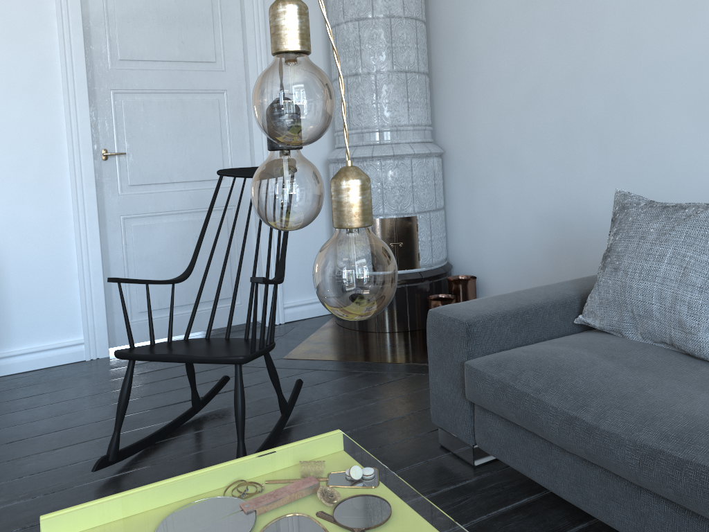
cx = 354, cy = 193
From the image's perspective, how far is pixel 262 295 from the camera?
385 centimetres

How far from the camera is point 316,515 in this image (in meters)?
9.86

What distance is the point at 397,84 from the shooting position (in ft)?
11.6

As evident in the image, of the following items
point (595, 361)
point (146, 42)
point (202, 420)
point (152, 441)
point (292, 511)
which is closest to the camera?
point (595, 361)

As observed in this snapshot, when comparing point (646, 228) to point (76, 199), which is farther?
point (76, 199)

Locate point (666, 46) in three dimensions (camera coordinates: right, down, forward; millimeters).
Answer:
(1268, -595, 2478)

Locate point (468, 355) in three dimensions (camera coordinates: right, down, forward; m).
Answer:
(0.36, 0.51, 1.91)

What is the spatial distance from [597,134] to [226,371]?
2112mm

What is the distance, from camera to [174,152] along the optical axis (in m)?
3.63

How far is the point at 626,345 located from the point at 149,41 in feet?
9.73

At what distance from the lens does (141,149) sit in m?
3.54

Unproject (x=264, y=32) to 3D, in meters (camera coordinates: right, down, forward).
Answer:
(-0.56, -1.00, 3.80)

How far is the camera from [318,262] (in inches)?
20.3

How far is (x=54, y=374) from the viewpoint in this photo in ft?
10.3

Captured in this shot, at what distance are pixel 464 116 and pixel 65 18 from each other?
7.50 ft

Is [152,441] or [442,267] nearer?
[152,441]

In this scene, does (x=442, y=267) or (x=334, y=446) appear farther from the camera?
(x=334, y=446)

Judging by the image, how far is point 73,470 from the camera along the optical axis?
2090mm

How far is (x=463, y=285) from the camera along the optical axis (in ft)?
11.5

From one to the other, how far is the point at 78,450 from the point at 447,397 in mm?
1371

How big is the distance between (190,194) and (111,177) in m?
0.46

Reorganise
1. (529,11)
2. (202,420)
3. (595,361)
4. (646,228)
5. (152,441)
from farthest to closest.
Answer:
(529,11) > (202,420) > (152,441) > (646,228) > (595,361)

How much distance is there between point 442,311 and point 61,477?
1394mm
